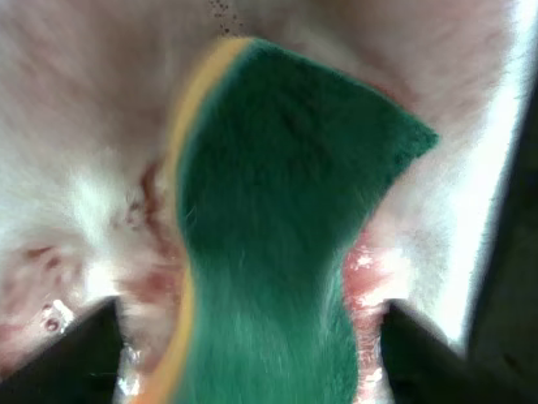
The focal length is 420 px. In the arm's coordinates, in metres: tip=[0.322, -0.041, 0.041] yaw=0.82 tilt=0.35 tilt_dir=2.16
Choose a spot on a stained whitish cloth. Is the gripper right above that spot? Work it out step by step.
Stained whitish cloth: pixel (67, 130)
Spot straight below the gripper: (239, 264)
Error right in the image: about -0.051 m
Error up in the image: about 0.041 m
Image right, in the arm's axes = (cos(yaw), sin(yaw)) = (cos(0.82), sin(0.82)) = (0.682, 0.731)
Image up, in the arm's axes = (-sin(yaw), cos(yaw)) = (-0.731, 0.682)
Move = error right * image right + error up * image up = -0.051 * (0.682, 0.731) + 0.041 * (-0.731, 0.682) = (-0.065, -0.009) m
Target = tip + move = (0.322, -0.041) + (-0.065, -0.009) = (0.257, -0.050) m
Distance to move = sqrt((-0.065)^2 + (-0.009)^2) = 0.066 m
Lined up (within 0.02 m)? 0.066 >= 0.02, so no
